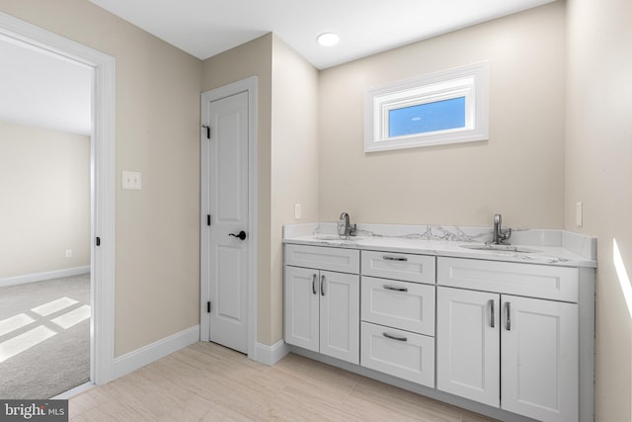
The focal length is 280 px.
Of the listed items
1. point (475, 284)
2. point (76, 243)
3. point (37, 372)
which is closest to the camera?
point (475, 284)

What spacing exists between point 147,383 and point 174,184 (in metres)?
1.42

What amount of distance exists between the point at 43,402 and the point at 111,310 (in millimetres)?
538

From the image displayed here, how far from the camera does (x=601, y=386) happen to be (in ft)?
3.97

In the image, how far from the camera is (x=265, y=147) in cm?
210

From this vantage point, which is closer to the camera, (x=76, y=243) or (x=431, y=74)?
(x=431, y=74)

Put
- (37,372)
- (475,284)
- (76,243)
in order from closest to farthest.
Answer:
(475,284) → (37,372) → (76,243)

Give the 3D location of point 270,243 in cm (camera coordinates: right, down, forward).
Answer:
(-34, 24, 208)

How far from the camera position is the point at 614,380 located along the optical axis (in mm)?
1063

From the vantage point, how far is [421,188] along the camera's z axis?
2219mm

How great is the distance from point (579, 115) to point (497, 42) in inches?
31.6

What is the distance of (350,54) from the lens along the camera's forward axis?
2.41 metres

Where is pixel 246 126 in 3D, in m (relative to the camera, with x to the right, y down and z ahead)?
(-0.55, -0.67, 2.21)

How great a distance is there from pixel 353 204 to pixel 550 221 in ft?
4.55

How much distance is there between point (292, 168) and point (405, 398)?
179 cm

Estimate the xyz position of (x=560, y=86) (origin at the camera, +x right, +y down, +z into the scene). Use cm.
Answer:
(157, -80, 179)

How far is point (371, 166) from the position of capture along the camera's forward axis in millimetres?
2428

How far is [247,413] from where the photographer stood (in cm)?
157

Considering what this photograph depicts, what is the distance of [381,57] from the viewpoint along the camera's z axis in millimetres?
2381

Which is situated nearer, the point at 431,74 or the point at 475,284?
the point at 475,284

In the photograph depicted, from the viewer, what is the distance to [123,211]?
1.94m

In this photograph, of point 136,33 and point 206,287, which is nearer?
point 136,33

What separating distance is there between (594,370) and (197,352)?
2.47 meters
